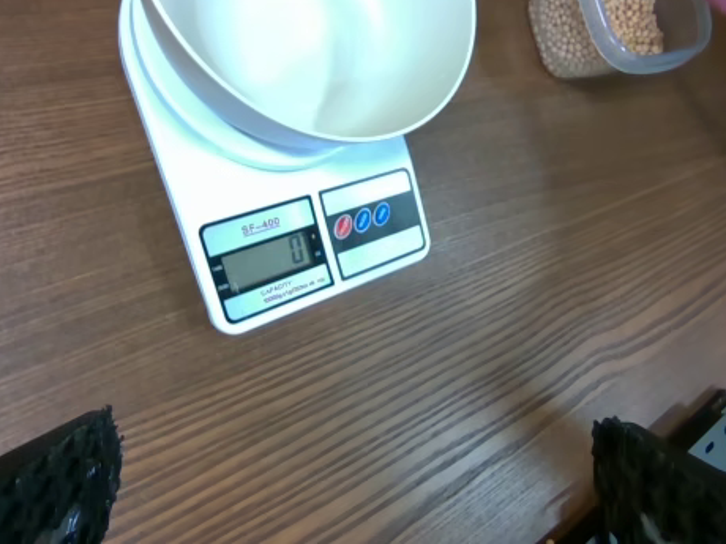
Are my fingertips within 20 inches of the scale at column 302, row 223? Answer: yes
From the jaws, how far left or right is the red button? Answer: left: 0.6 inches
Along the gripper's pointing direction, would the red button lie beyond a 4.3 inches advance? Answer: yes
